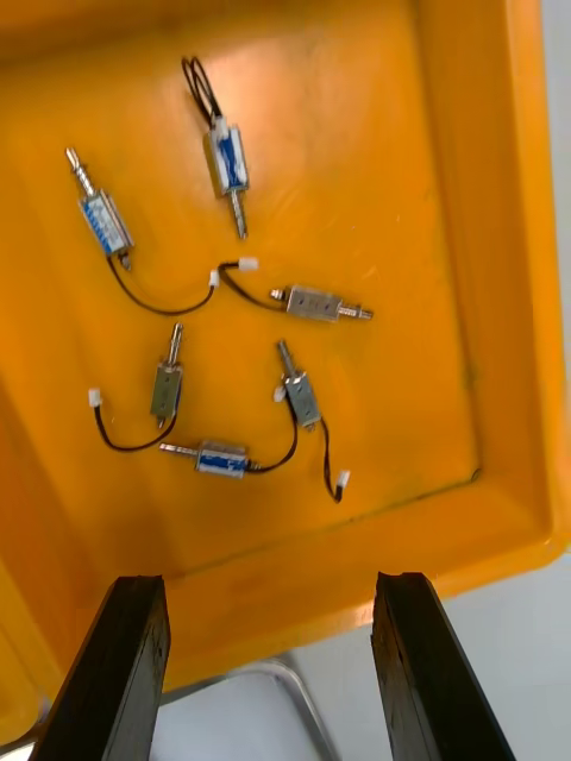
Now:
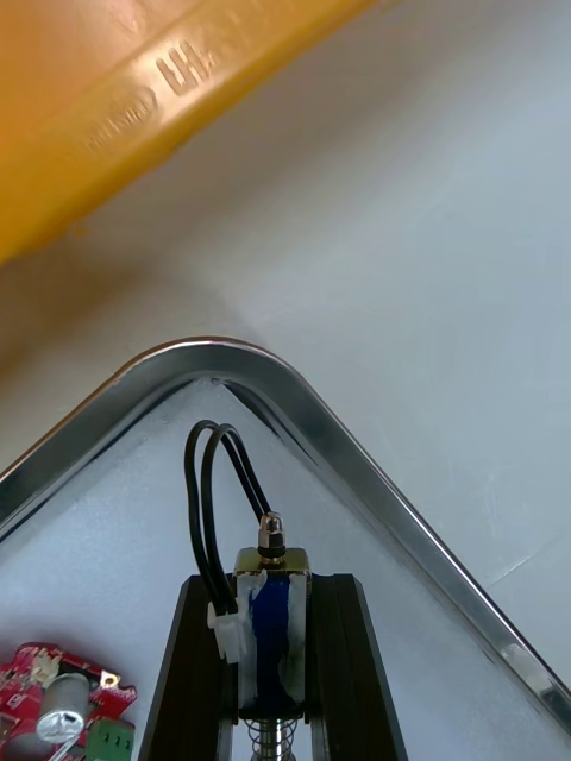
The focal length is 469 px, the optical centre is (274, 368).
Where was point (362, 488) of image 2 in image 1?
[309, 727]
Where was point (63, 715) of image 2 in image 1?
out of view
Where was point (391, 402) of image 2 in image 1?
[334, 670]
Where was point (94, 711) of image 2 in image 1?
out of view
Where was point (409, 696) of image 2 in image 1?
out of view
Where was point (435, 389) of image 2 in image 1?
[357, 668]
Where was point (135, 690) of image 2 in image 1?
out of view
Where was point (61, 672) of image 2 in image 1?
out of view
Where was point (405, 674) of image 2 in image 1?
out of view
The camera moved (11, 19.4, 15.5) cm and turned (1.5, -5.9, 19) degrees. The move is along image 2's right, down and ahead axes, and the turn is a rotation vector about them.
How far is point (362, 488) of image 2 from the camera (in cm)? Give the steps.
Match in image 1: (309, 727)
Lens distortion: small
Without the rotation = (309, 727) rotated by (-1.5, 5.9, -19) degrees = (482, 716)
Shift in y = 716 - 488 = 228 px
Pixels from centre = 716 - 368 = 348 px
Depth = (focal length · move down - pixels from centre · move ahead) / shift = (469 · 19.4 - 348 · 15.5) / 228 = (9098.6 - 5394) / 228 = 3704.6 / 228 = 16.2 cm
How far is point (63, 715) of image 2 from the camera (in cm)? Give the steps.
Match in image 1: out of view, so can't triangulate
Depth ≈ 16.3 cm
